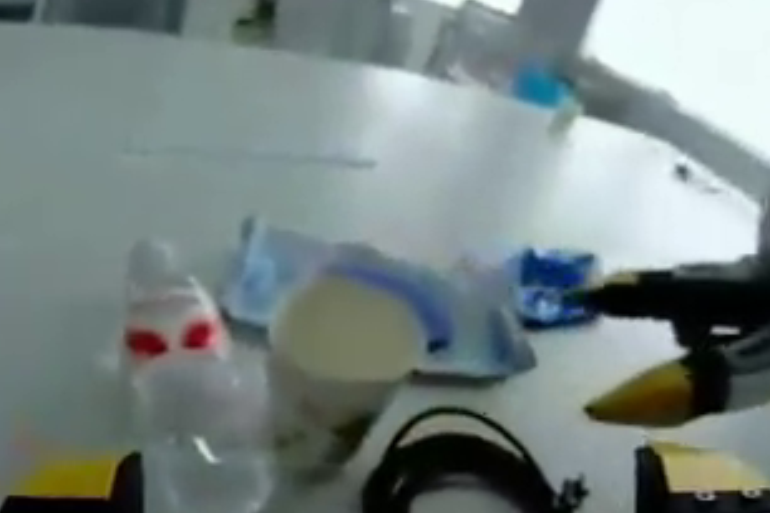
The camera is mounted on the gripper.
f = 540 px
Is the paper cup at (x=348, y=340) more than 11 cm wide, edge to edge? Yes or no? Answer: no
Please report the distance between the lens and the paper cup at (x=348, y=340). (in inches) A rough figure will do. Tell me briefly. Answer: Relative to the camera, the paper cup at (x=348, y=340) sits at a depth of 9 in.
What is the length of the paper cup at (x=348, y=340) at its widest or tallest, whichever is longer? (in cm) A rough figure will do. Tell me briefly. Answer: Tip to tip, the paper cup at (x=348, y=340) measures about 9 cm.
